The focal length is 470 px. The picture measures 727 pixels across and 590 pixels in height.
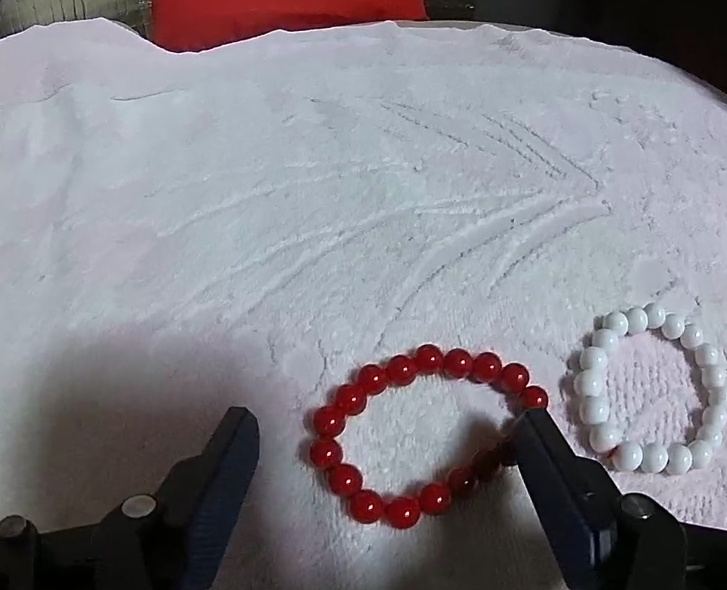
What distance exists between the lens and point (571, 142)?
253 millimetres

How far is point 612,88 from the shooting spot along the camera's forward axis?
1.095ft

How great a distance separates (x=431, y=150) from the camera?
0.240 m

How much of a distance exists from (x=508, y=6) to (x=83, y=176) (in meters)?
0.927

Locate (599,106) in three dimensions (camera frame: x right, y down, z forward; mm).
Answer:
(179, -146, 302)

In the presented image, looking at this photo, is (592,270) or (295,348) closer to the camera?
(295,348)

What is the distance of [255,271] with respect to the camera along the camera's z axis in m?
0.177

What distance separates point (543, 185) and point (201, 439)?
0.192m

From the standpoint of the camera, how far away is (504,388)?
139mm

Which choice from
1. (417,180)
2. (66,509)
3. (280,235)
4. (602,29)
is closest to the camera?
(66,509)

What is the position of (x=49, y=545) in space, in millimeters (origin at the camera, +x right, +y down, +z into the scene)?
(-61, 47, 64)

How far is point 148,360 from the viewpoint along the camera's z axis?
0.150m

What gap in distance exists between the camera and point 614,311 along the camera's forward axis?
159 mm

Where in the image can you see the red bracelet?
[426,436]

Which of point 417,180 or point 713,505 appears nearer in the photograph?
point 713,505

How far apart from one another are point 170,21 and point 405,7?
338mm

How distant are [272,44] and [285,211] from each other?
0.995 ft

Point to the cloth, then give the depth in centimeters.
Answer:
[232,229], 19.6 centimeters

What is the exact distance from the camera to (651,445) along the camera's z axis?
0.121m
